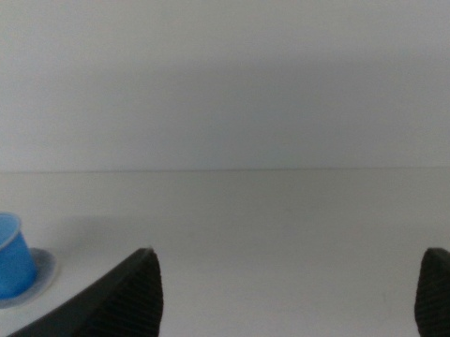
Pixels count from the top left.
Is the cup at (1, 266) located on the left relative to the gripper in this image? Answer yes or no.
Yes
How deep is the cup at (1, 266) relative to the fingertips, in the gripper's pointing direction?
Approx. 27.6 centimetres.
